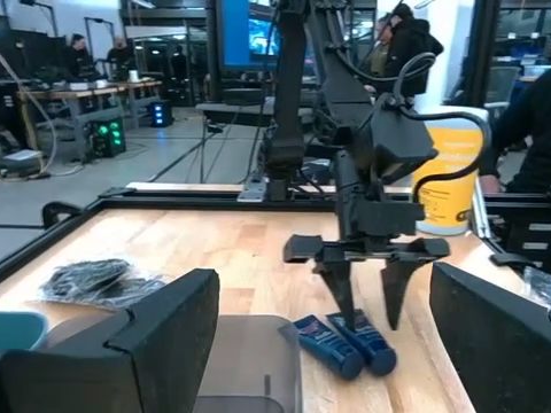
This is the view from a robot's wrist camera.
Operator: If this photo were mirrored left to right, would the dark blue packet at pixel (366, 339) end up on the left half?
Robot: Yes
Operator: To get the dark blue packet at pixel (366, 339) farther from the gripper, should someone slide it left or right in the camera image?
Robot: Right
